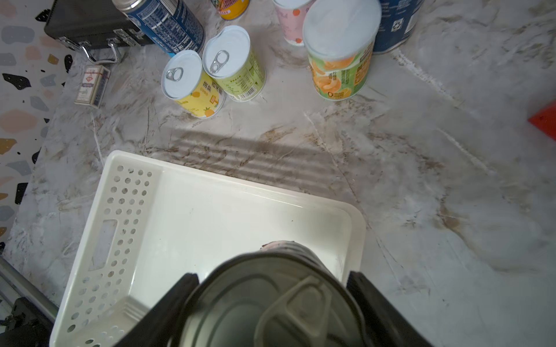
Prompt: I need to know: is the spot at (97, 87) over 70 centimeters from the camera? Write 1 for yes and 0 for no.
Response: 0

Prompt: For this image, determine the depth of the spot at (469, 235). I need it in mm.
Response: 202 millimeters

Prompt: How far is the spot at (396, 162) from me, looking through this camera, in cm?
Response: 23.4 centimeters

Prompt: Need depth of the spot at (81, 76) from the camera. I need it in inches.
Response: 19.2 inches

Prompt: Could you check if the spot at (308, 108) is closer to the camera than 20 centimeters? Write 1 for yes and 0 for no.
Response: 0

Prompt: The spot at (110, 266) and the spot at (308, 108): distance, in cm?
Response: 36.9 centimeters

